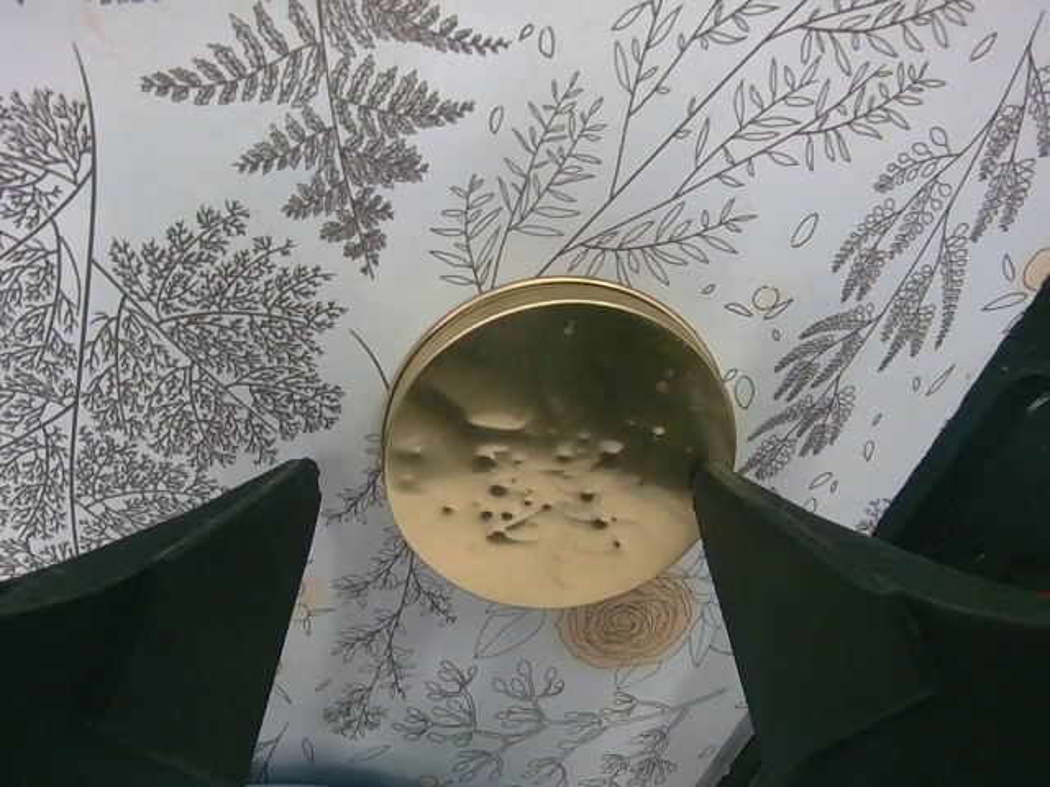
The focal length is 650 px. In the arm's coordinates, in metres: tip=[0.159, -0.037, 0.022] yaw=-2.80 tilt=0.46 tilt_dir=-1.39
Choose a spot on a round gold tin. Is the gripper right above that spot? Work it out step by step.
Round gold tin: at (555, 410)
Spot straight below the gripper: (506, 477)
Offset right in the image ≈ 0.010 m
Offset up in the image ≈ 0.018 m
Image right, in the arm's axes = (cos(yaw), sin(yaw)) = (cos(-2.80), sin(-2.80)) = (-0.942, -0.335)
Image up, in the arm's axes = (-sin(yaw), cos(yaw)) = (0.335, -0.942)
Move = offset right × image right + offset up × image up = 0.010 × (-0.942, -0.335) + 0.018 × (0.335, -0.942) = (-0.003, -0.020) m
New position = tip + move = (0.159, -0.037) + (-0.003, -0.020) = (0.156, -0.057) m
Distance to move = √((-0.003)² + (-0.020)²) = 0.02022 m
Lined up (within 0.02 m)? 0.02022 ≥ 0.02, so no
